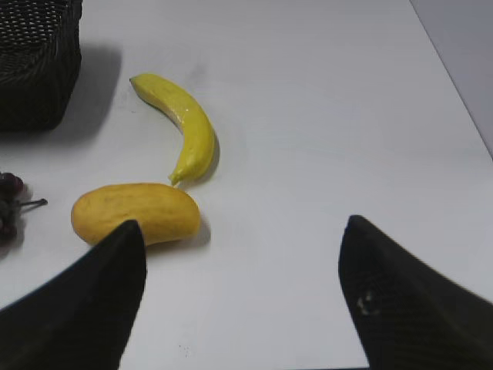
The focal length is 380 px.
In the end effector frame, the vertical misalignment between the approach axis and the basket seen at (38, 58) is 2.1 cm up.
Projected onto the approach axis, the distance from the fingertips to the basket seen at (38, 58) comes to 27.7 cm.
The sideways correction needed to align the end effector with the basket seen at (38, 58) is 18.9 cm left.
